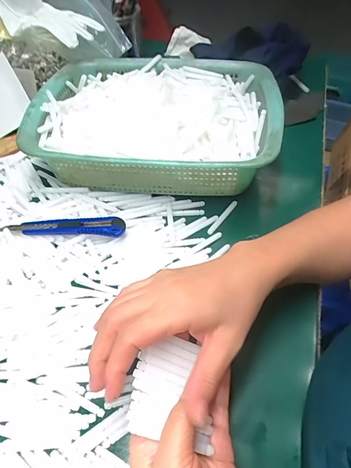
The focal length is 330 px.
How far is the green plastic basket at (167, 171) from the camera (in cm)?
42.9
